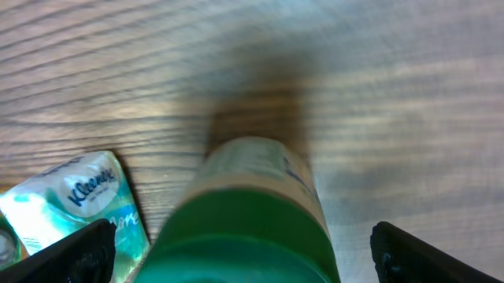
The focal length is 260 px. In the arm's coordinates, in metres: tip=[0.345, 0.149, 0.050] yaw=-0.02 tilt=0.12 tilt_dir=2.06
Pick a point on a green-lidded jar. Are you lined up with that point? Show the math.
Green-lidded jar: pixel (244, 234)
Going straight down, the gripper lands at: (256, 168)
Error right in the picture ≈ 0.001 m
Error up in the picture ≈ 0.017 m (measured parallel to the ground, though from here the point appears below the landing spot)
Picture right, in the arm's axes = (cos(yaw), sin(yaw)) = (cos(-0.02), sin(-0.02)) = (1.000, -0.020)
Picture up, in the arm's axes = (-sin(yaw), cos(yaw)) = (0.020, 1.000)
Move = error right × picture right + error up × picture up = 0.001 × (1.000, -0.020) + 0.017 × (0.020, 1.000) = (0.001, 0.017) m
New position = tip + move = (0.345, 0.149) + (0.001, 0.017) = (0.346, 0.166) m
Distance to move = √(0.001² + 0.017²) = 0.017 m
Lined up (within 0.02 m)? 0.017 < 0.02, so yes
